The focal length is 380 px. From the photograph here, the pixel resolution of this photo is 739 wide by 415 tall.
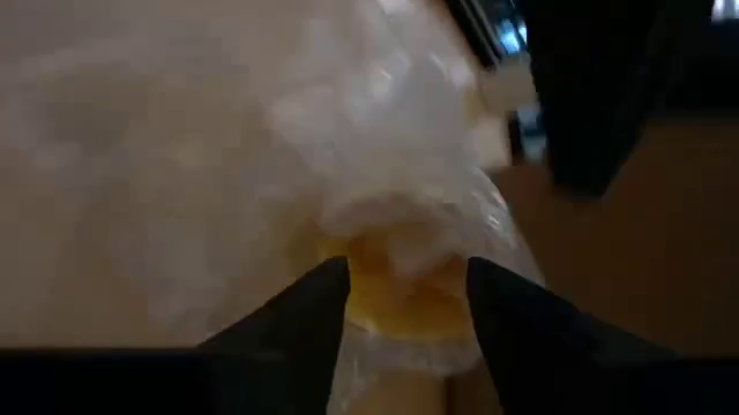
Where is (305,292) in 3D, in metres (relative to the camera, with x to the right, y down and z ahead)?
(-0.014, 0.018, 0.079)

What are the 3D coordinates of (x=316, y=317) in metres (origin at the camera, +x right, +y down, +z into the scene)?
(-0.010, 0.021, 0.071)

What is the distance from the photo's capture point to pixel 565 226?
257 millimetres

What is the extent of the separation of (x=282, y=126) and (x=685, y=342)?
250 millimetres

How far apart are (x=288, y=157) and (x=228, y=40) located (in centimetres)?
7.1

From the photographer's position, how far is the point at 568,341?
61 millimetres

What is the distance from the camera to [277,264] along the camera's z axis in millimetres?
181

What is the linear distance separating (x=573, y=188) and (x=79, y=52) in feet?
0.605

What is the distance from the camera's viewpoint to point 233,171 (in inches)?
7.02

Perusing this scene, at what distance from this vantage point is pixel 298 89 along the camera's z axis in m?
0.241

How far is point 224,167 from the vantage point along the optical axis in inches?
6.87

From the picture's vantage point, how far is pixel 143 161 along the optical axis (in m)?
0.143

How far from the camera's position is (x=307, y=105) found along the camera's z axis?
243 mm

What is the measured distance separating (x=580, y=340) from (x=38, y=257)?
0.139 metres

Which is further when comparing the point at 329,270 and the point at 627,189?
the point at 627,189

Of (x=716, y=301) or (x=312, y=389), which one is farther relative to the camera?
(x=716, y=301)

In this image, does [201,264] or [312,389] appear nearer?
[312,389]
